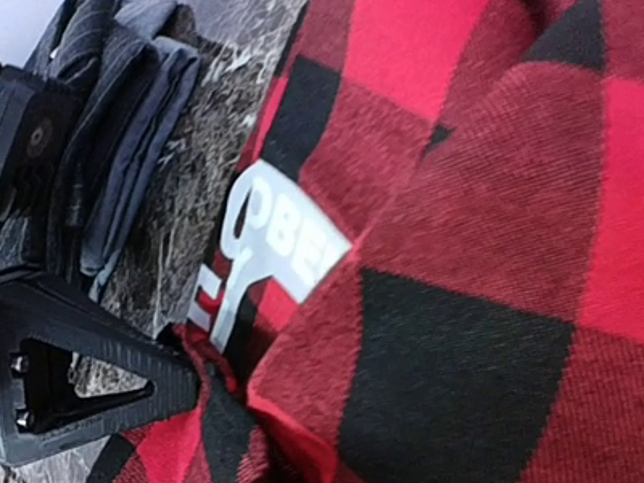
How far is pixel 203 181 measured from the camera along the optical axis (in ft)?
0.79

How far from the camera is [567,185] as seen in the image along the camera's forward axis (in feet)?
0.25

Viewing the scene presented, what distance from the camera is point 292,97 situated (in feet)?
0.52

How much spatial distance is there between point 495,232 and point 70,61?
27.6cm

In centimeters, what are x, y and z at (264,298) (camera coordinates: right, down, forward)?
(-1.7, 1.7, 16.1)

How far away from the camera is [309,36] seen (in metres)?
0.15

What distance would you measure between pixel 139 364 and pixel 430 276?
0.12m

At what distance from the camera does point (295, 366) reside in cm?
11.3

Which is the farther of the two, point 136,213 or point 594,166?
point 136,213

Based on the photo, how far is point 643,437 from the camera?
71mm

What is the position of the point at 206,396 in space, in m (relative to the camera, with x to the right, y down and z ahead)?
(-0.034, 0.046, 0.157)

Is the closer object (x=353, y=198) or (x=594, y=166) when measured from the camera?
(x=594, y=166)

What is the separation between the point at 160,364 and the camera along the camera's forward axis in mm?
171

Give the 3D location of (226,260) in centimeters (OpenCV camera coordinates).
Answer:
(-3.3, 0.6, 18.8)

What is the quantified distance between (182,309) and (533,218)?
173 millimetres

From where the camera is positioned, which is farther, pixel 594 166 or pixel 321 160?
pixel 321 160

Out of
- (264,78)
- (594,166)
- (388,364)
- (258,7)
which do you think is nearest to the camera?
(594,166)

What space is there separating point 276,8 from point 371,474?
0.20 m

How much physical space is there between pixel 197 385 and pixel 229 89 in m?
0.14

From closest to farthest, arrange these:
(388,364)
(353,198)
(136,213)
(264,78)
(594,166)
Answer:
1. (594,166)
2. (388,364)
3. (353,198)
4. (264,78)
5. (136,213)

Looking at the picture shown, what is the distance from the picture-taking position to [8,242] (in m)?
0.27

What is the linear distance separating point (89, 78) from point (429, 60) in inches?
8.44

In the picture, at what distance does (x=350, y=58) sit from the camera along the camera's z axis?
0.14 meters
